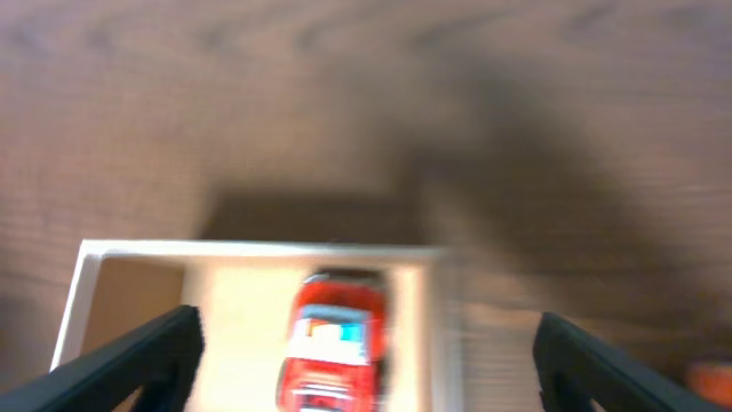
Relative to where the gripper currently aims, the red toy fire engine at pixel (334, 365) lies 1.5 centimetres left and 8.7 centimetres down.
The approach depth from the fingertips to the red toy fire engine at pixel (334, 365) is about 7.0 centimetres.
